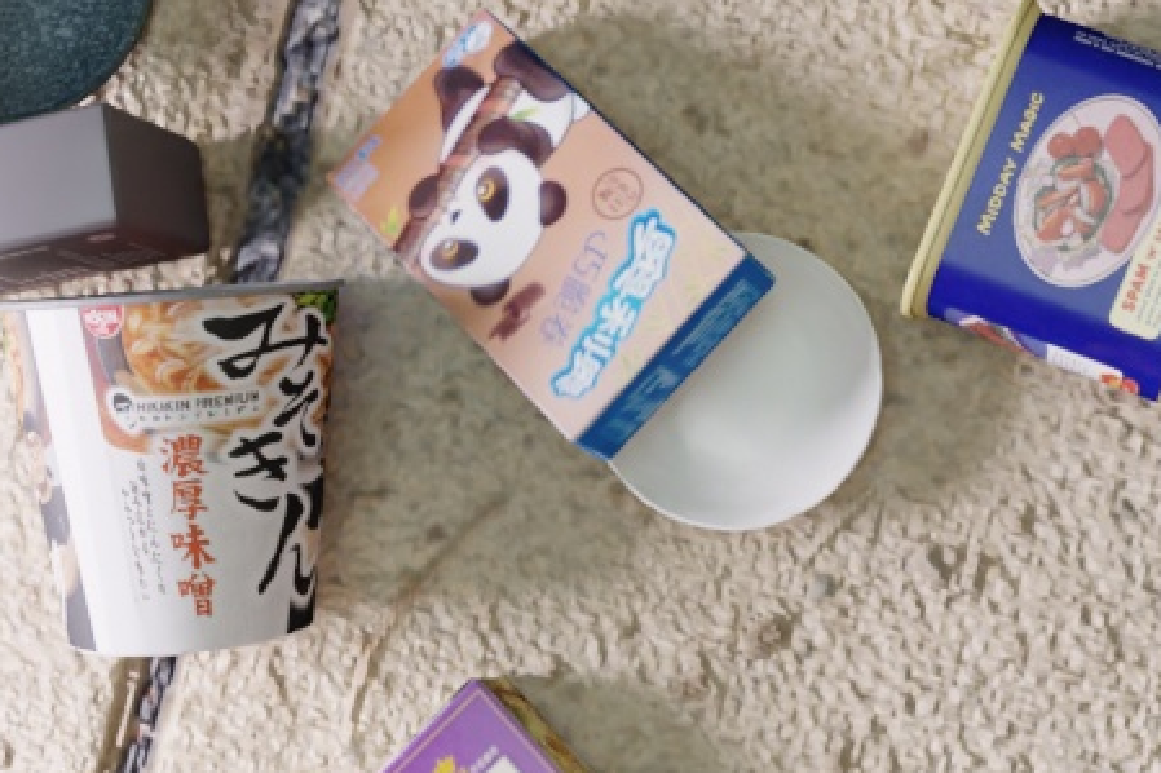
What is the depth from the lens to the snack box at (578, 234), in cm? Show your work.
Opposite edges: (396, 100), (689, 374)
Physical size parallel to the image plane ~ 14.1 cm
Size in the image = sqrt((689 - 396)**2 + (374 - 100)**2) = 401 px
Focal length ~ 2370 px
Depth = focal length * physical size / size in the image = 2370 * 14.1 / 401 = 83.3 cm
